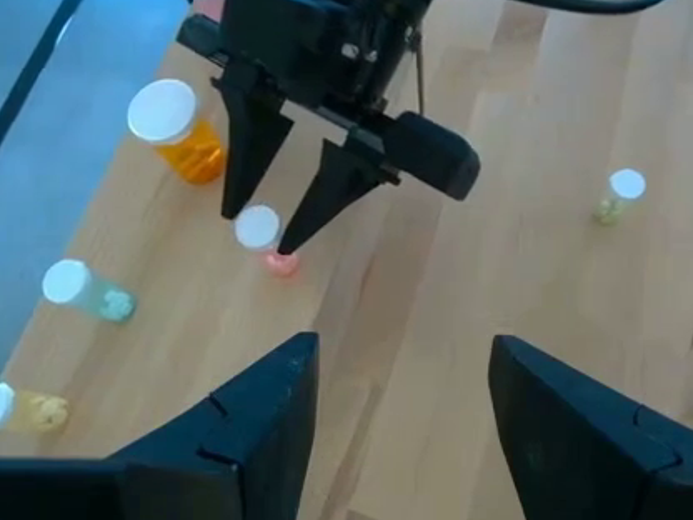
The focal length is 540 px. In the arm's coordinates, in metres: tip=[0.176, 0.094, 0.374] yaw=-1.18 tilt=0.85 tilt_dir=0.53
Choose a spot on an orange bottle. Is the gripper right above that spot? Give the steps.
Orange bottle: pixel (180, 129)
Going straight down, the gripper lands at: (444, 506)
Offset right in the image ≈ -0.143 m
Offset up in the image ≈ 0.202 m
Image right, in the arm's axes = (cos(yaw), sin(yaw)) = (cos(-1.18), sin(-1.18)) = (0.381, -0.925)
Image up, in the arm's axes = (-sin(yaw), cos(yaw)) = (0.925, 0.381)
Move = offset right × image right + offset up × image up = -0.143 × (0.381, -0.925) + 0.202 × (0.925, 0.381) = (0.132, 0.209) m
Goal = tip + move = (0.176, 0.094) + (0.132, 0.209) = (0.308, 0.303) m
Length of the move = √(0.132² + 0.209²) = 0.247 m
Lined up (within 0.02 m)? 0.247 ≥ 0.02, so no
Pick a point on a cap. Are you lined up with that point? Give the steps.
Cap: pixel (257, 225)
Going straight down, the gripper lands at: (444, 506)
Offset right in the image ≈ -0.094 m
Offset up in the image ≈ 0.138 m
Image right, in the arm's axes = (cos(yaw), sin(yaw)) = (cos(-1.18), sin(-1.18)) = (0.381, -0.925)
Image up, in the arm's axes = (-sin(yaw), cos(yaw)) = (0.925, 0.381)
Move = offset right × image right + offset up × image up = -0.094 × (0.381, -0.925) + 0.138 × (0.925, 0.381) = (0.092, 0.140) m
Goal = tip + move = (0.176, 0.094) + (0.092, 0.140) = (0.268, 0.234) m
Length of the move = √(0.092² + 0.140²) = 0.168 m
Lined up (within 0.02 m)? 0.168 ≥ 0.02, so no
